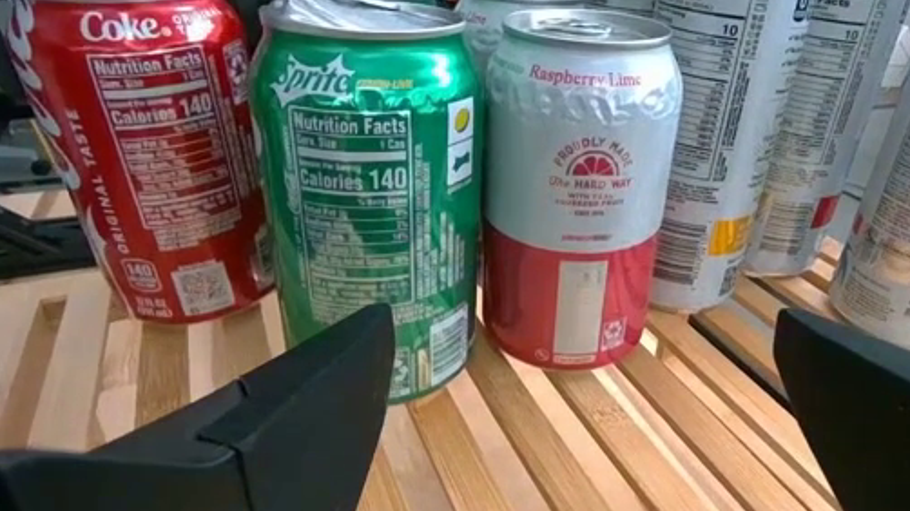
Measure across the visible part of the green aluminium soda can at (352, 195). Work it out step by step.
Actual size ≈ 6.0 cm
Endpoints: (266, 193), (480, 199)
Size in pixels = √((480 − 266)² + (199 − 193)²) = 214 px
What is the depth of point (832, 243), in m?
0.302
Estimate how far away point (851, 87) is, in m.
0.241
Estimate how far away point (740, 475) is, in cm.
18.7
